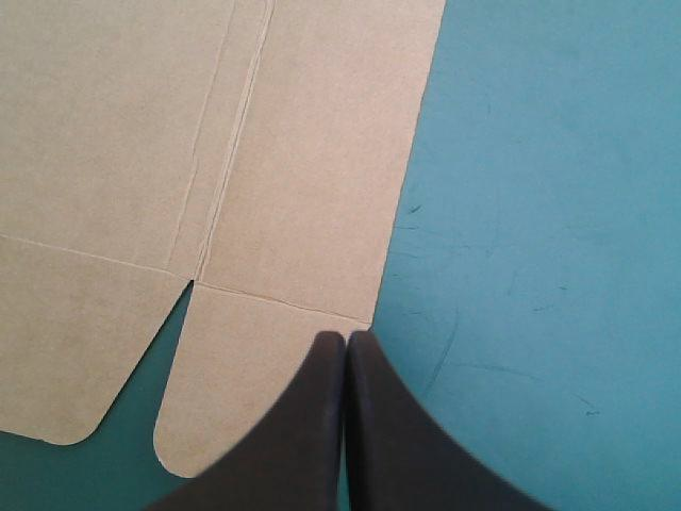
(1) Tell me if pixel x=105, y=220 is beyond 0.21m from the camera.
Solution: Yes.
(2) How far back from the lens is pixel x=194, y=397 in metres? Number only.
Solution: 0.270
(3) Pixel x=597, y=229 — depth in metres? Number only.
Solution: 0.282
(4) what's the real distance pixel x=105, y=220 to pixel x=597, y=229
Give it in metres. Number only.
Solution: 0.264
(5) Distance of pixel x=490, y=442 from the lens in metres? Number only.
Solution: 0.265
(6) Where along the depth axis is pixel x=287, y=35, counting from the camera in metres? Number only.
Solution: 0.303
